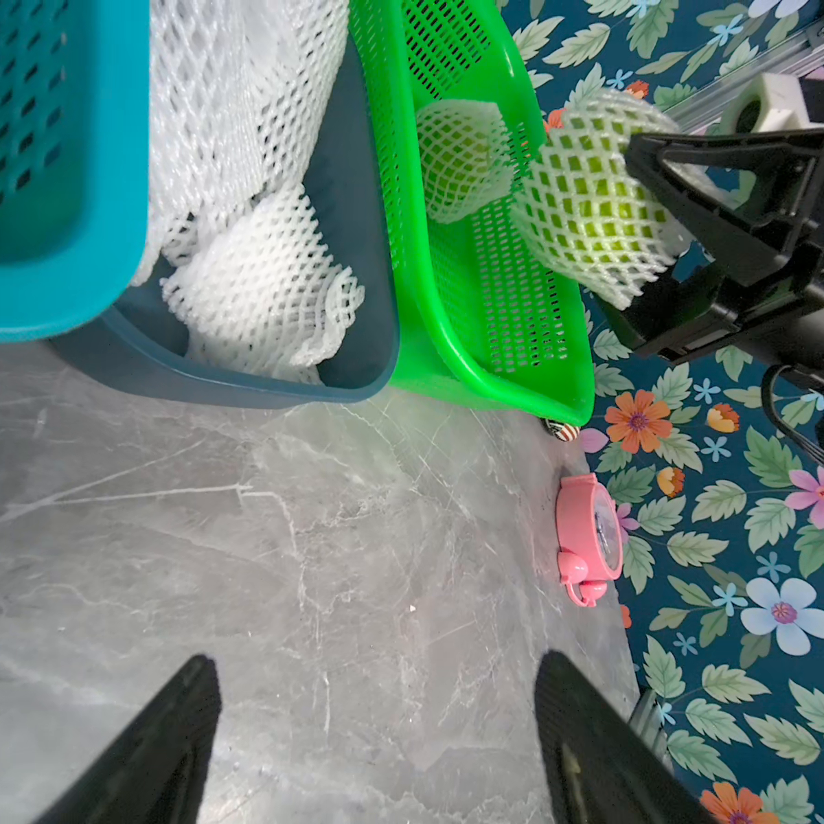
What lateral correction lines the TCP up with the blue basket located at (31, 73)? For the blue basket located at (31, 73): 3.7in to the left.
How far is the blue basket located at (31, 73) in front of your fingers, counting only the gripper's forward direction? Still 3.4in.
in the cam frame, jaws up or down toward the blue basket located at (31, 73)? Move the hand up.
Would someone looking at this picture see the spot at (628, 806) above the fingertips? No.
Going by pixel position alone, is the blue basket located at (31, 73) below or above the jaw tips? In the photo, the blue basket located at (31, 73) is above the jaw tips.
